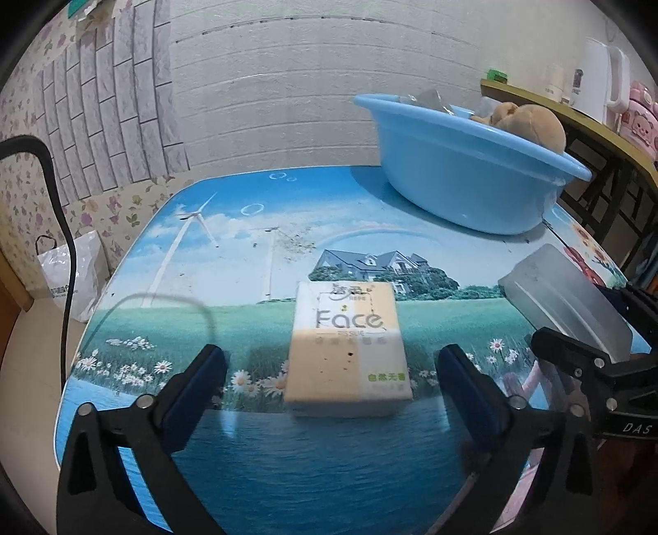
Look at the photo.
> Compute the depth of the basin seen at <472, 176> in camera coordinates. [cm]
~14.8 cm
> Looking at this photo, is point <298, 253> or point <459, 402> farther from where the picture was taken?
Point <298, 253>
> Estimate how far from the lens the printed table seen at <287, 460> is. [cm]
~8.1 cm
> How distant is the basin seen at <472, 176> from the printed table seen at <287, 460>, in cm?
~19.7 cm
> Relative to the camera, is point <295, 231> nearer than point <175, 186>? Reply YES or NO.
YES
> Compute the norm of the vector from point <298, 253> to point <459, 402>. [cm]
~13.4 cm
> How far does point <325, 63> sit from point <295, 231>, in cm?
~57.4 cm
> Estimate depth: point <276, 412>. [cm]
~9.6 cm
